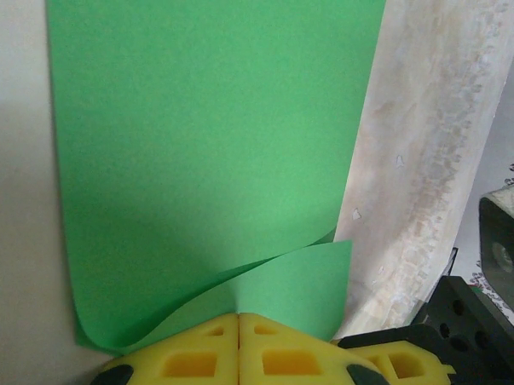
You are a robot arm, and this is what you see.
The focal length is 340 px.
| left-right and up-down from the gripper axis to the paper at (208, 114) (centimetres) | 0.6 to the left; 5.9 up |
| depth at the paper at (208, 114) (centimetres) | 6.9 |
